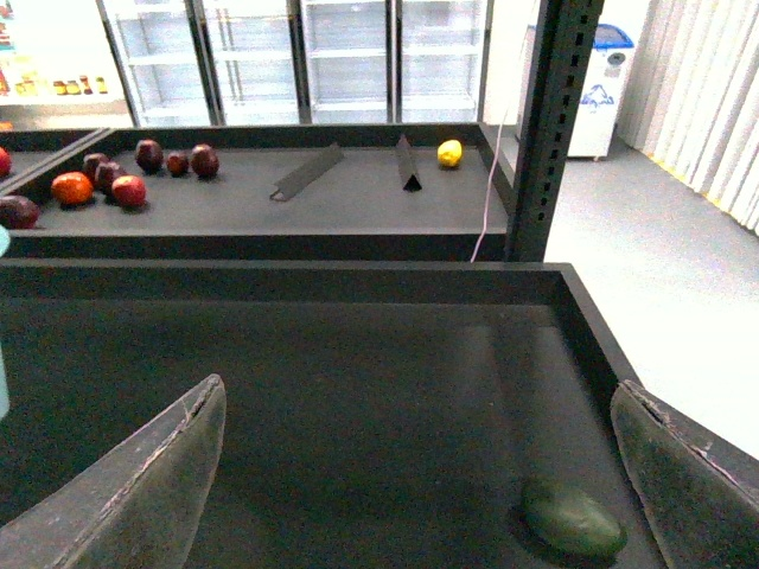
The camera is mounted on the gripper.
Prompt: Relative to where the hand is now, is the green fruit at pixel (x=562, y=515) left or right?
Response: Right.

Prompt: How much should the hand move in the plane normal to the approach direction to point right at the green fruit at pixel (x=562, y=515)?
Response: 16.5 cm to the right and 33.8 cm down.

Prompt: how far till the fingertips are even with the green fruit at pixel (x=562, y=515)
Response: Roughly 20.3 cm.

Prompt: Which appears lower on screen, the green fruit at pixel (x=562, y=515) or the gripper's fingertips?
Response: The green fruit at pixel (x=562, y=515).

